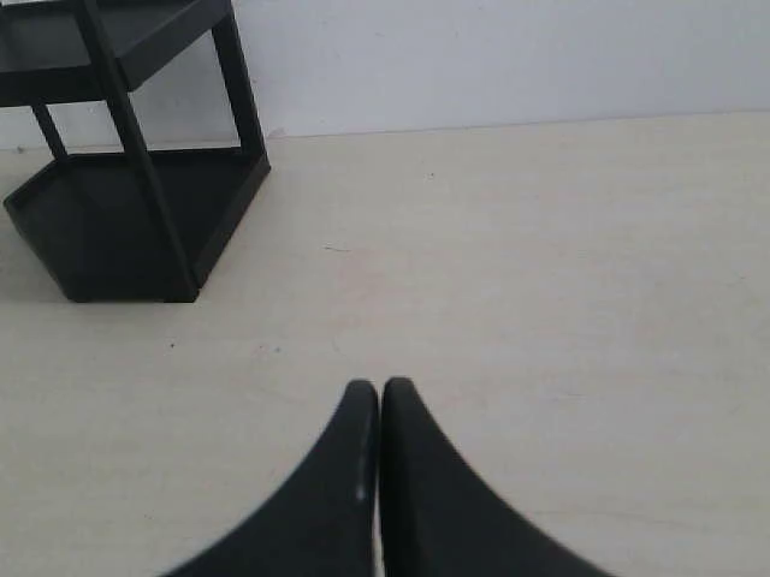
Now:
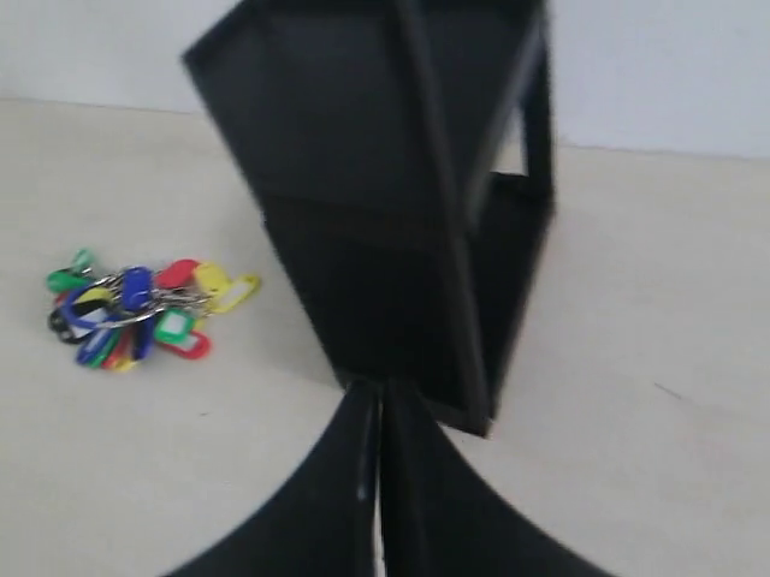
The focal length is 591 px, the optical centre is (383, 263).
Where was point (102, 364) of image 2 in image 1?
out of view
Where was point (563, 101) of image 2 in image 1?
[266, 95]
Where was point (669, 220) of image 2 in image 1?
[349, 165]
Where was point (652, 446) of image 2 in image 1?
[323, 281]
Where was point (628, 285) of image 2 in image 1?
[317, 203]
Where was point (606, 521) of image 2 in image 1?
[286, 326]
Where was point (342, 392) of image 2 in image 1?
[71, 303]
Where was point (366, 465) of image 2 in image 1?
on the gripper
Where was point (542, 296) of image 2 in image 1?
[252, 219]
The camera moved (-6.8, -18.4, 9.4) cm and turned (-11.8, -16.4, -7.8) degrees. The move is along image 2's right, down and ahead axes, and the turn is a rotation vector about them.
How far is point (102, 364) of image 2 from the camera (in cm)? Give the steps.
Same point in image 1: out of view, so can't triangulate
Depth by eye ≈ 46.3 cm
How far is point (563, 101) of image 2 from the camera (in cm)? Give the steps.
Same point in image 1: (266, 95)
Lens distortion: small
Corrected for the turn = (266, 95) rotated by (11.8, 16.4, 7.8) degrees = (469, -49)
Shift in y = -49 − 101 = -150 px
Pixels from centre = -49 − 263 = -312 px
Depth = (focal length × move down − pixels from centre × move ahead) ÷ shift = (591 × (-18.4) − (-312) × 9.4) ÷ (-150) = (-10874.4 − (-2932.8)) ÷ (-150) = -7941.6 ÷ (-150) = 52.9 cm
